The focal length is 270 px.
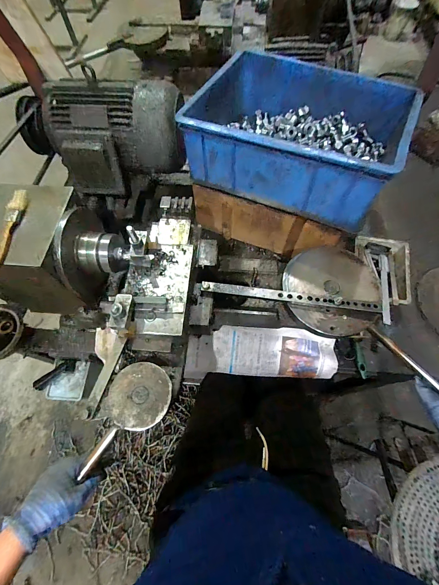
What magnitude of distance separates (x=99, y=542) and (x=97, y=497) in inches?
5.74

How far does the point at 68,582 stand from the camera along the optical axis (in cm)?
100.9

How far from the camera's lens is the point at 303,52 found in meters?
0.726

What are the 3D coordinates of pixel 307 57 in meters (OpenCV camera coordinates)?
(0.241, -0.641, 0.734)

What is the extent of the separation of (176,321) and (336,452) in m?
1.078

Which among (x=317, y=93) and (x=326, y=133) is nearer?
(x=326, y=133)

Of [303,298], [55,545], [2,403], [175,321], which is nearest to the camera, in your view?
[175,321]

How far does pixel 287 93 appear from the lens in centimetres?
64.7

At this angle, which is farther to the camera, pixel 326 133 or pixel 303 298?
pixel 326 133

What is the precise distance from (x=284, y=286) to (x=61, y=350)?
0.549 metres

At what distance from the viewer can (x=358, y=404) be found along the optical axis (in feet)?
3.938

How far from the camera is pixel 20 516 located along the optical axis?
1.099ft

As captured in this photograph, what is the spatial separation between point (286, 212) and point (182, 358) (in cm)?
37.5

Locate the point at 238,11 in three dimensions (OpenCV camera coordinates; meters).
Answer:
(0.076, -1.104, 1.053)

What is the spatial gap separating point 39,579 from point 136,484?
44.2cm

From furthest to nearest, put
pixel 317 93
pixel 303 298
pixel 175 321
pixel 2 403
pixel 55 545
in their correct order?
pixel 2 403 > pixel 55 545 > pixel 317 93 > pixel 303 298 > pixel 175 321

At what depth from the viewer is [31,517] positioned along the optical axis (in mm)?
335

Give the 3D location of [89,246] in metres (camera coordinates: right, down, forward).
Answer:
(-0.218, -0.078, 0.453)

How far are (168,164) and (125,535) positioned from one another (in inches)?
51.88

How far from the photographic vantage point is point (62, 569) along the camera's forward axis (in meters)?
1.020

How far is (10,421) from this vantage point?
1.262 m

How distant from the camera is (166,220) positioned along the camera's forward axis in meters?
0.586

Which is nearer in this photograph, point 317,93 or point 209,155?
point 209,155
